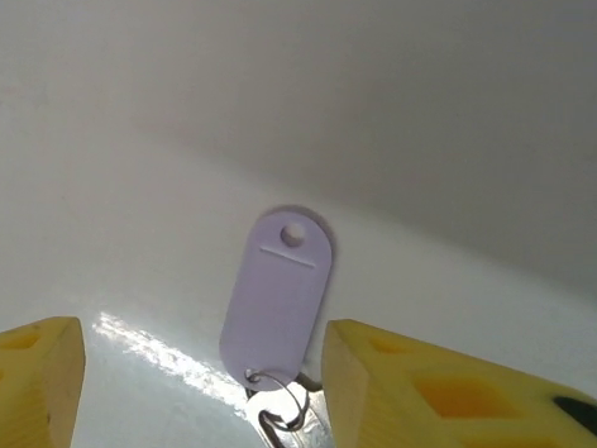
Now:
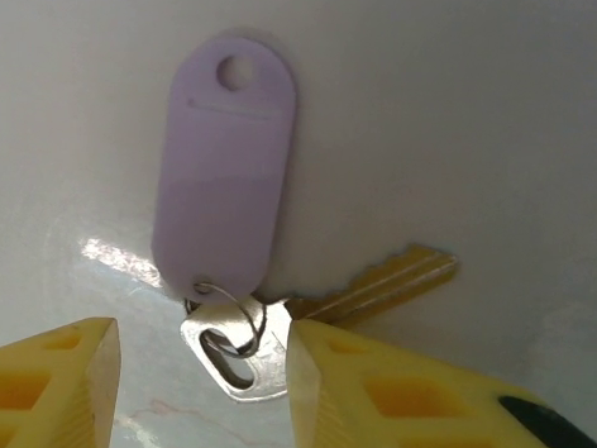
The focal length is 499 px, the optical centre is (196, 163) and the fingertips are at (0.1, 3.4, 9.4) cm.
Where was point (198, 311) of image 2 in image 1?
[256, 396]
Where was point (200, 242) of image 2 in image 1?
[258, 343]
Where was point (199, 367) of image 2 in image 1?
[255, 439]
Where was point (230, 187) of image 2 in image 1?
[283, 306]
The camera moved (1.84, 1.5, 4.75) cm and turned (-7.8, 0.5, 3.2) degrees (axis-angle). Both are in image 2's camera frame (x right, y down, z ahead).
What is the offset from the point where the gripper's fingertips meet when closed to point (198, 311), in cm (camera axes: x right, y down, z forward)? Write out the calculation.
Same point in image 1: (256, 396)
Lens distortion: small
Without the rotation = (256, 396) rotated by (7.8, -0.5, -3.2) degrees = (259, 314)
Parallax in x = 259 - 198 = 61 px
Pixels from centre = 259 - 196 = 63 px
Depth = (focal length * move right - pixels from centre * move ahead) / parallax = (499 * 1.84 - 63 * 4.75) / 61 = (918.16 - 299.25) / 61 = 618.91 / 61 = 10.1 cm
Right of the camera = (x - centre x) * depth / focal length = (198 - 196) * 10.1 / 499 = 0.0 cm
Down from the camera = (y - centre y) * depth / focal length = (311 - 163) * 10.1 / 499 = 3.0 cm
From the fingertips = (right, down, depth) - fingertips = (0.0, 3.0, 10.1) - (0.1, 3.4, 9.4) = (-0.1, -0.4, 0.7) cm
Between the fingers? maybe
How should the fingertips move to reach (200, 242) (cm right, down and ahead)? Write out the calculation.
Same point in image 1: (258, 343)
Lens distortion: small
Without the rotation = (258, 343) rotated by (7.8, -0.5, -3.2) degrees = (259, 266)
Parallax in x = 259 - 200 = 59 px
Pixels from centre = 259 - 196 = 63 px
Depth = (focal length * move right - pixels from centre * move ahead) / parallax = (499 * 1.84 - 63 * 4.75) / 59 = (918.16 - 299.25) / 59 = 618.91 / 59 = 10.5 cm
Right of the camera = (x - centre x) * depth / focal length = (200 - 196) * 10.5 / 499 = 0.1 cm
Down from the camera = (y - centre y) * depth / focal length = (242 - 163) * 10.5 / 499 = 1.7 cm
From the fingertips = (right, down, depth) - fingertips = (0.1, 1.7, 10.5) - (0.1, 3.4, 9.4) = (0.0, -1.7, 1.1) cm
Between the fingers? no
